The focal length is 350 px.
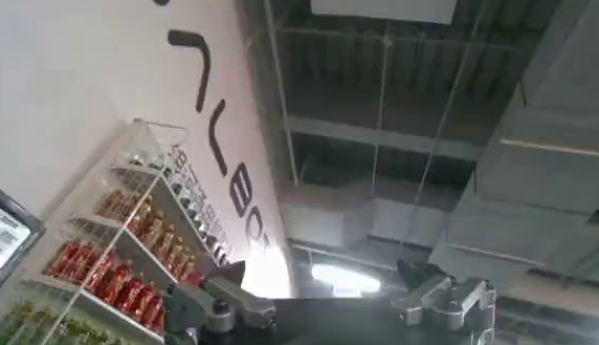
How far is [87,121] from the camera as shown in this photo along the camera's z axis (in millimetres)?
1703

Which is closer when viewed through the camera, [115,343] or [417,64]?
[115,343]

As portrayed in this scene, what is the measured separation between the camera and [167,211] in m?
1.970

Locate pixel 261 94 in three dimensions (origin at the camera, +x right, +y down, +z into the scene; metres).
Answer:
(-0.405, -0.816, 3.719)

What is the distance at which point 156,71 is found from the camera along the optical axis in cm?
211.1

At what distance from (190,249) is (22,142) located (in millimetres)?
1137

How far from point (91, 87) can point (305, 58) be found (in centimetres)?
276.6

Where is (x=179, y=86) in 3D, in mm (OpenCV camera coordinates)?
(-803, -572, 2358)

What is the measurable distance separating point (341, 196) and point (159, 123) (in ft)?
10.584

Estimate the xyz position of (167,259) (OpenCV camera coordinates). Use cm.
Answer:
(-77.1, 50.6, 201.3)

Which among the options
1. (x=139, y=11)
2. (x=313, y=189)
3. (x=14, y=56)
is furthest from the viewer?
(x=313, y=189)

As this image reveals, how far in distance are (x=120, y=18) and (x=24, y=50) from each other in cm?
53.3

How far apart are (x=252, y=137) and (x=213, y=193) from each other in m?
0.889

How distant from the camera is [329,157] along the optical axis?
5.276 m

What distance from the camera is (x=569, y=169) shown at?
2.485m

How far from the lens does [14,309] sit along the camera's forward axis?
1.369 m

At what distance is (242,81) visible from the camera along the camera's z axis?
10.646ft

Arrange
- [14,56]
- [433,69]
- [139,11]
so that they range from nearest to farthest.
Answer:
[14,56] < [139,11] < [433,69]

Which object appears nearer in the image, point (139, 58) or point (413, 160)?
point (139, 58)

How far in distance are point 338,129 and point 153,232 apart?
8.520ft

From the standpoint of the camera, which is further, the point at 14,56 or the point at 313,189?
the point at 313,189

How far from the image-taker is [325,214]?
194.34 inches

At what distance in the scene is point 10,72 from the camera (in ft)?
4.400
